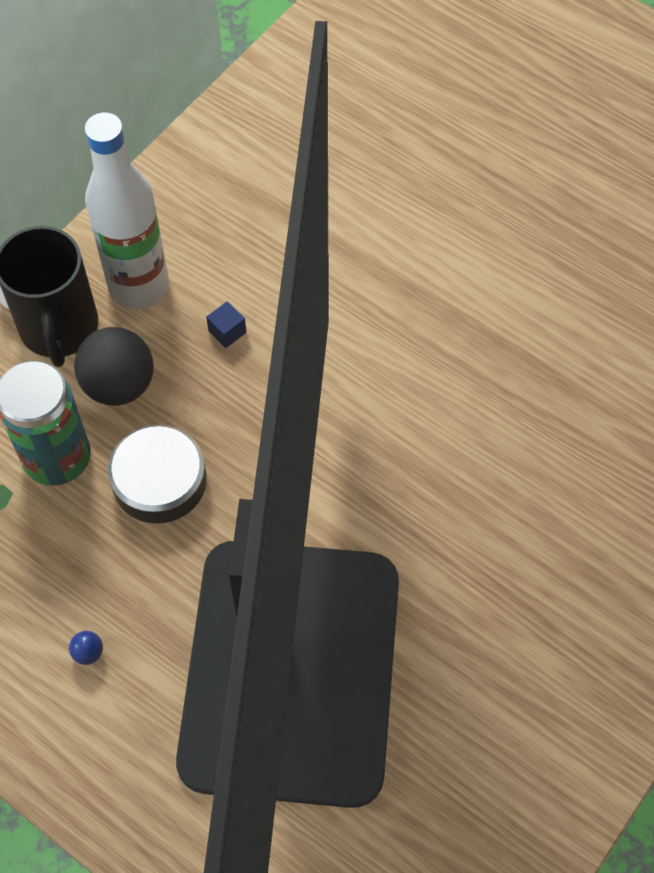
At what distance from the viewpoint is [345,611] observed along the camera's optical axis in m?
1.17

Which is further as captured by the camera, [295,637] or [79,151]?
[79,151]

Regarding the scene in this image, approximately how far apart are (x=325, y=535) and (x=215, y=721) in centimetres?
19.3

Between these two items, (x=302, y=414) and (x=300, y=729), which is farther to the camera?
(x=300, y=729)

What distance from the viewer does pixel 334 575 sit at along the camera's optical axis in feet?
3.89

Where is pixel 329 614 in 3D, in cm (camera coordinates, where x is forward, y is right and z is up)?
(116.9, 0.3, -15.2)

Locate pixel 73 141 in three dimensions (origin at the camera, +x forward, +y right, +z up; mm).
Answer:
(1931, -357, 415)

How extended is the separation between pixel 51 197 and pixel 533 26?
0.79m

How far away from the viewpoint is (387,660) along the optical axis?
1150 millimetres

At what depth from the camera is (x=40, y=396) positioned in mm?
1136

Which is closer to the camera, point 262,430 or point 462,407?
point 262,430

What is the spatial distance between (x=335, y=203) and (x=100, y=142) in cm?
32.0

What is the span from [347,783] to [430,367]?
0.40 meters

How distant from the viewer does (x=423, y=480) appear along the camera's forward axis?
123.8cm

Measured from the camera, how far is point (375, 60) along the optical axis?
4.809 feet

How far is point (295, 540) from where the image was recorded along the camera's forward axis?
1.00 m

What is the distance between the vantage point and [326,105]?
3.115 feet
